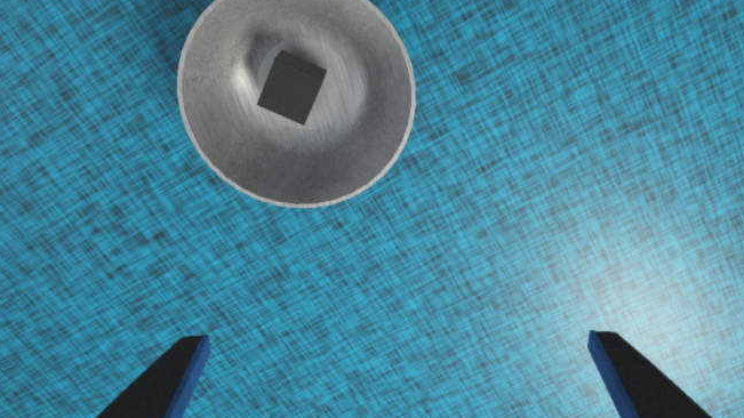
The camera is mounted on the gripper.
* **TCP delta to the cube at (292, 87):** Left by 2.8in, up by 0.5in, forward by 11.1in
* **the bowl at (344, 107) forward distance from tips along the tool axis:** 12.5in
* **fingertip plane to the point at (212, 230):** 12.5in
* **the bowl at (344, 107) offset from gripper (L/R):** Left by 1.5in
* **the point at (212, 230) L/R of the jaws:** Left
